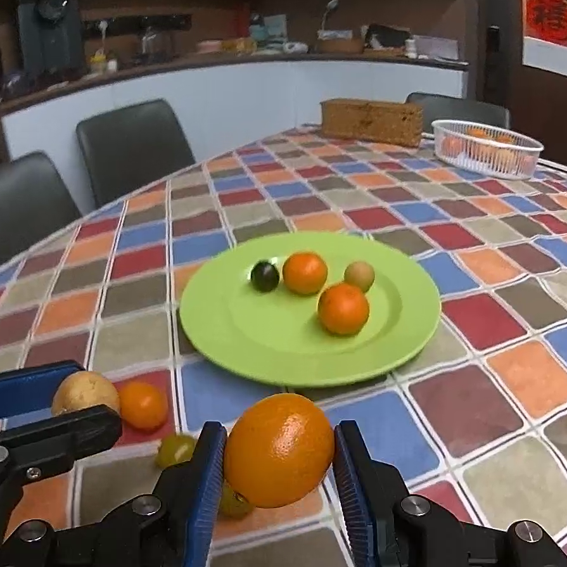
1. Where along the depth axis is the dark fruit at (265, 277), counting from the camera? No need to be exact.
34 centimeters
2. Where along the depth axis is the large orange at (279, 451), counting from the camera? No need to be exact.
11 centimeters
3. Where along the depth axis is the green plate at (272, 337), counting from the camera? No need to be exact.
30 centimeters
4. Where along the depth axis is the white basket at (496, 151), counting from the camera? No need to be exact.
62 centimeters
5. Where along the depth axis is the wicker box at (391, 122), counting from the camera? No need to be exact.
82 centimeters
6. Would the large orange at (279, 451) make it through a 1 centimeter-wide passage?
No
